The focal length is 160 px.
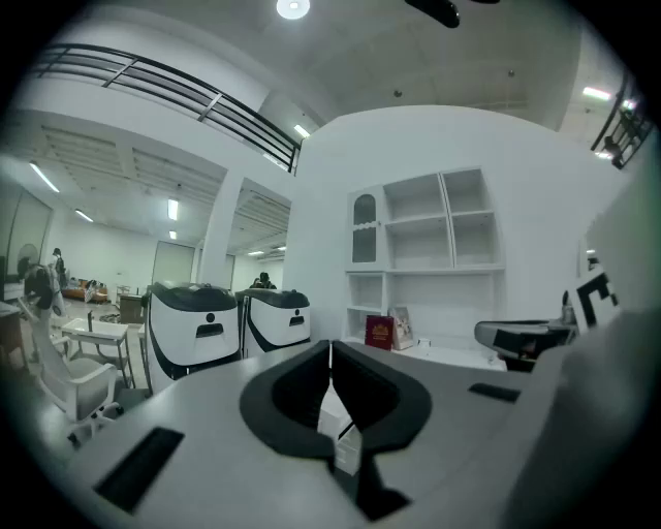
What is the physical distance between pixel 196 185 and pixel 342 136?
2473 mm

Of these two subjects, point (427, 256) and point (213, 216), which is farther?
point (213, 216)

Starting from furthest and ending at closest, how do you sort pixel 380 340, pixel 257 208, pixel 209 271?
pixel 257 208, pixel 209 271, pixel 380 340

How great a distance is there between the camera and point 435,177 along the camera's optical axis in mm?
874

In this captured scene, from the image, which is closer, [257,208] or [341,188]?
[341,188]

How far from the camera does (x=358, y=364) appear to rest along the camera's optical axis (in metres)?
0.076

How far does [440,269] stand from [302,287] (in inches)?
56.66

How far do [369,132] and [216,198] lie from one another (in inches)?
77.41

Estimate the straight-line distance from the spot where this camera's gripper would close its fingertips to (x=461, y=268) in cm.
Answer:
93.8

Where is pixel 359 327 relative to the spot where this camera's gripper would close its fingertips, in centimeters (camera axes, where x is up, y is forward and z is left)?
(-48.9, 114.7, -25.1)

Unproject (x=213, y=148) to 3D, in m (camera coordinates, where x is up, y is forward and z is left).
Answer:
(1.331, 1.301, 1.339)

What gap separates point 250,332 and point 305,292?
2.558ft

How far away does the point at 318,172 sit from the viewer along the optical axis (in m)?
1.996

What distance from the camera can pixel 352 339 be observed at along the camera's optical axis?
43.12 inches

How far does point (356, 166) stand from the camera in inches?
62.17

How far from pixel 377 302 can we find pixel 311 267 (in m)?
0.866

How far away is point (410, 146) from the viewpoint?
46.70 inches

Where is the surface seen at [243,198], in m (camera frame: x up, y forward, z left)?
(1.082, 2.309, 1.442)

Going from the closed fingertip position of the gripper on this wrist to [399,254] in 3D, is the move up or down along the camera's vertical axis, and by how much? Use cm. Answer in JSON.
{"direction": "up", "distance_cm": 12.3}

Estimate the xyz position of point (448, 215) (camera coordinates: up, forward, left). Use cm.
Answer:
(28.9, 78.3, -71.8)

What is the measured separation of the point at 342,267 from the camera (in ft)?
4.942

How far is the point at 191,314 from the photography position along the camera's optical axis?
2.091 ft

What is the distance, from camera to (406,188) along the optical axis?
1.058 m

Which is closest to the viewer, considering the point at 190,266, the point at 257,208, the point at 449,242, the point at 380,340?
the point at 449,242

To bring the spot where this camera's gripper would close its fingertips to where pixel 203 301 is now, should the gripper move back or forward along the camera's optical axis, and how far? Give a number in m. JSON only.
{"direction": "forward", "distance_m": 0.613}

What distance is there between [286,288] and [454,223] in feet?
6.279

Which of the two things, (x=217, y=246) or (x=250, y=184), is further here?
(x=250, y=184)
